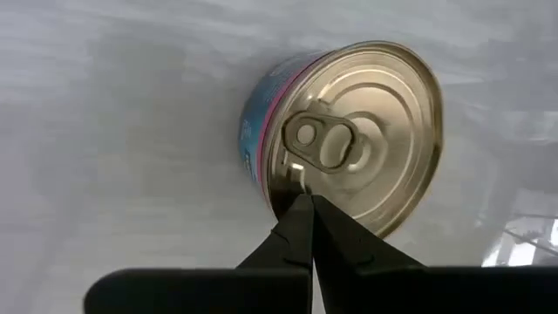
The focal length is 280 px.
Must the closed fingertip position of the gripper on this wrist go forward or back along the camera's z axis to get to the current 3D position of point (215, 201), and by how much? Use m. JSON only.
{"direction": "forward", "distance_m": 0.034}

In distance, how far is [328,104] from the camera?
0.110m

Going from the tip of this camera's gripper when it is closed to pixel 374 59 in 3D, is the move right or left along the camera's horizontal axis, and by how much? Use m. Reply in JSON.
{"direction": "right", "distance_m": 0.026}

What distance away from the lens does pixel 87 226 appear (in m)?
0.121

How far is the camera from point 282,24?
0.130 m

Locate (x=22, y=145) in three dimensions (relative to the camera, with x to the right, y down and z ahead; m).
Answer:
(-0.096, -0.005, 0.103)

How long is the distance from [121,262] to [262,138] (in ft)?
0.303

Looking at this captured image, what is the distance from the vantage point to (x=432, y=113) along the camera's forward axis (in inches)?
5.06

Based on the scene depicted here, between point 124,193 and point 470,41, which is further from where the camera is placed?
point 470,41

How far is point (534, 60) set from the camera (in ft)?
0.724

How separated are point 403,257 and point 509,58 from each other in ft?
0.742

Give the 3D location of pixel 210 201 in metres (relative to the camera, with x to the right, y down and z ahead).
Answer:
(-0.036, 0.021, 0.142)

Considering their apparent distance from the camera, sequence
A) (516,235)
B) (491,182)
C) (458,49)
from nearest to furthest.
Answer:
(458,49) → (491,182) → (516,235)

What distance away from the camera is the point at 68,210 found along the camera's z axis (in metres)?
0.116

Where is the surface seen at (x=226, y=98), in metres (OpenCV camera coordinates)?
(-0.025, -0.028, 0.129)

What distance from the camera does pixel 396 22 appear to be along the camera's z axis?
0.509 feet

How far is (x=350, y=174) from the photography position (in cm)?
12.4

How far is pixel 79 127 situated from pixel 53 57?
0.026 metres

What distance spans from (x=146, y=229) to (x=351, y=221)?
0.101m

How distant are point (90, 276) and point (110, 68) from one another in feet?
0.309

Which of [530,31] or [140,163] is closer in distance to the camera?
[140,163]

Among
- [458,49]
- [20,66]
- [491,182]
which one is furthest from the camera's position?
[491,182]

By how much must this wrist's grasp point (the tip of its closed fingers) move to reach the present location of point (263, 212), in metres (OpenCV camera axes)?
(-0.020, 0.010, 0.048)

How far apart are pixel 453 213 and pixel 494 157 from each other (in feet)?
0.195

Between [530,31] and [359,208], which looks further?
[530,31]

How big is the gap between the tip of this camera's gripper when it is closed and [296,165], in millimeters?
18

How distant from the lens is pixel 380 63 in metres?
0.111
